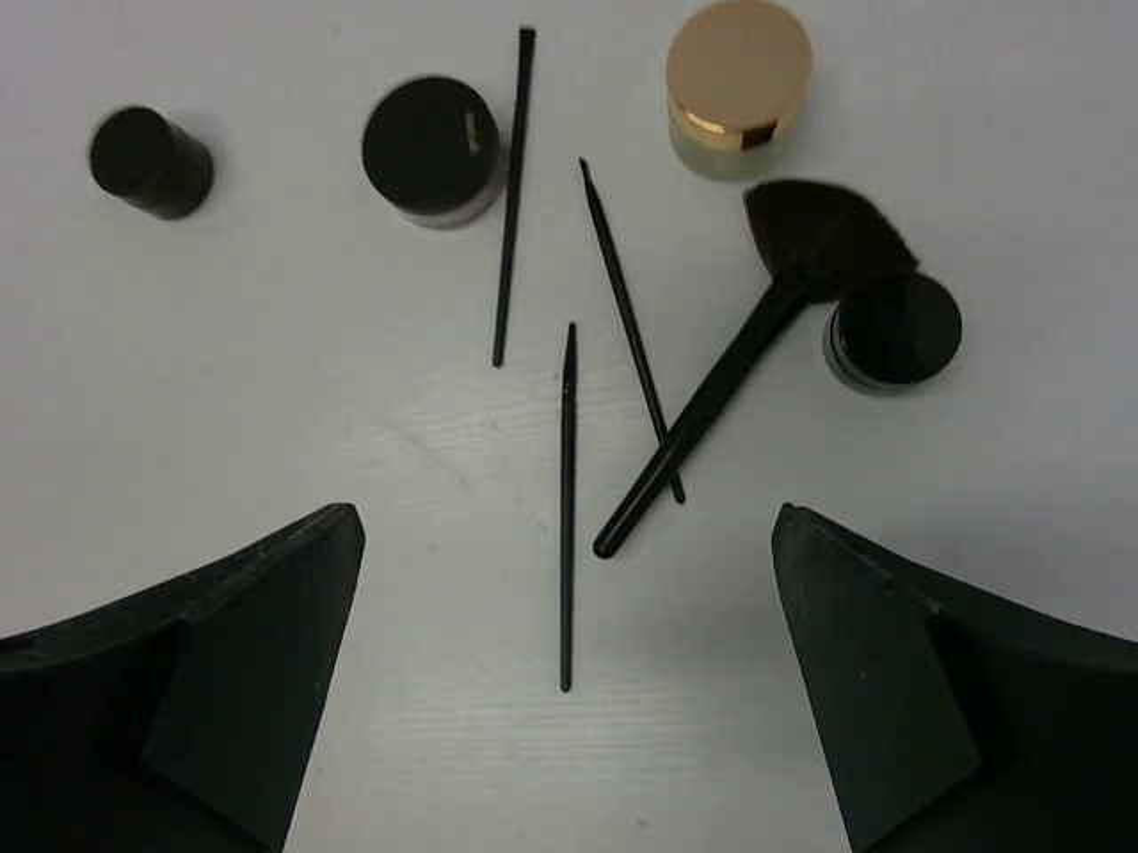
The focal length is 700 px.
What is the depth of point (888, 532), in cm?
28.5
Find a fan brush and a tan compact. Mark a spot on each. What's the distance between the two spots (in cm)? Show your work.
Fan brush: at (824, 240), depth: about 29.4 cm
Tan compact: at (740, 57), depth: about 26.6 cm
Difference across the image: about 7.6 cm
Depth difference = 29.4 - 26.6 = 2.8 cm
Distance = sqrt(difference across the image^2 + depth difference^2) = sqrt(7.6^2 + 2.8^2) = 8.1 cm
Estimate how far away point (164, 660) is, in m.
0.079
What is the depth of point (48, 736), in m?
0.062
